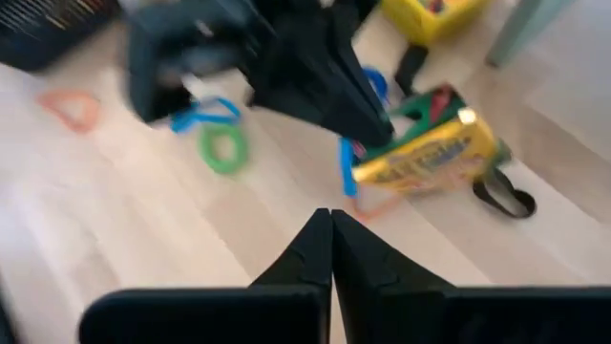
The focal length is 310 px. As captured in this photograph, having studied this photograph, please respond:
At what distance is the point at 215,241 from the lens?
0.907 feet

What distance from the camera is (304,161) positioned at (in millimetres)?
289

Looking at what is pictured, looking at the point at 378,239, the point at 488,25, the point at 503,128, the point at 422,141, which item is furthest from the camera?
the point at 488,25

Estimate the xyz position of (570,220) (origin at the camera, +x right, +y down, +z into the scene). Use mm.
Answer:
(212, 40, 243)

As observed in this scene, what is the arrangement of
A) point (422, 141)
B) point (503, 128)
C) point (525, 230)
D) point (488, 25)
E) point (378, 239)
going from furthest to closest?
point (488, 25)
point (503, 128)
point (525, 230)
point (422, 141)
point (378, 239)

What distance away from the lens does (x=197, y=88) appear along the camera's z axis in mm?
332

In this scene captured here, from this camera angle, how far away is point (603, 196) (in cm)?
24.6

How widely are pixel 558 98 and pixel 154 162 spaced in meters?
0.386

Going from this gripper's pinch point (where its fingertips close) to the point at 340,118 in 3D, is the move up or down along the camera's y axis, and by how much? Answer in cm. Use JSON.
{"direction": "up", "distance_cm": 4.6}

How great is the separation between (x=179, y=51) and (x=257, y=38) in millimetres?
41

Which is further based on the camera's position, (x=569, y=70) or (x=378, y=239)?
(x=569, y=70)

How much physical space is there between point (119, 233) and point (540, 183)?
0.376 metres

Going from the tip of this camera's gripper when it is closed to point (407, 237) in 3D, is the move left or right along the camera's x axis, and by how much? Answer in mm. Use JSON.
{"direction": "right", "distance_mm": 75}

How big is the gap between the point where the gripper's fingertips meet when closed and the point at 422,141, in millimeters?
75

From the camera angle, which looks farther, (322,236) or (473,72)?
(473,72)

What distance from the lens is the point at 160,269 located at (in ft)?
0.901

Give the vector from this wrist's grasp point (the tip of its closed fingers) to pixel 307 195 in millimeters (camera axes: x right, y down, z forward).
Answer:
(-7, 4, 169)

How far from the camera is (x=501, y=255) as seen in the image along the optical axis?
0.242 m

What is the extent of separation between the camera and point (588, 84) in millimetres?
276

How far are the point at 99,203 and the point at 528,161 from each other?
398mm

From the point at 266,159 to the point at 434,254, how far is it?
0.168 m

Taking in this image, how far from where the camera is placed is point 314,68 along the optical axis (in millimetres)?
158

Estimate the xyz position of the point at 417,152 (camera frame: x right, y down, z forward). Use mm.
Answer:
(60, -9, 163)

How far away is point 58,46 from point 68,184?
0.547 feet

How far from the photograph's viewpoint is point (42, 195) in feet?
1.038

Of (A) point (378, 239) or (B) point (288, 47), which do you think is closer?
(A) point (378, 239)

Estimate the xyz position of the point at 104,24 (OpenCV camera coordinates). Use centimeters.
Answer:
(-24.2, -17.6, 37.2)
